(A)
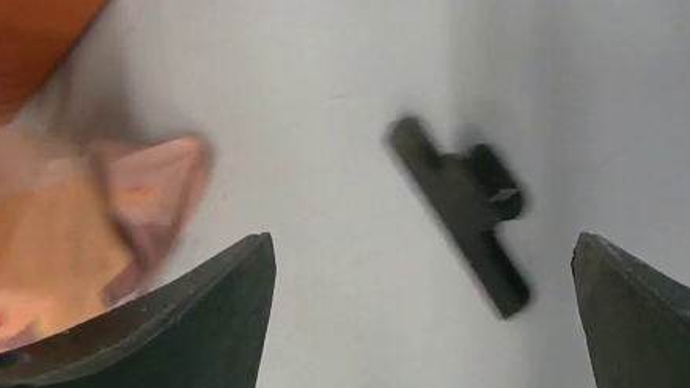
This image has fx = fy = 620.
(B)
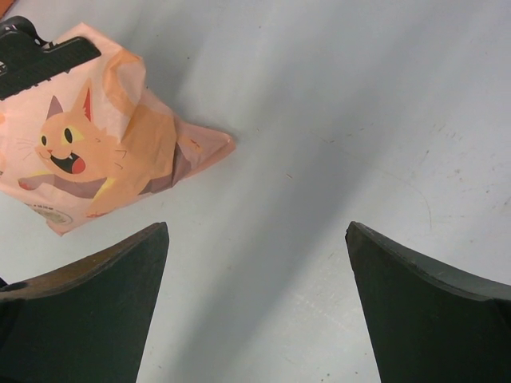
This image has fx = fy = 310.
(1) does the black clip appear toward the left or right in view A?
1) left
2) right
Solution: 2
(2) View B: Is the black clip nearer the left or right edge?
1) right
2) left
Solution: 2
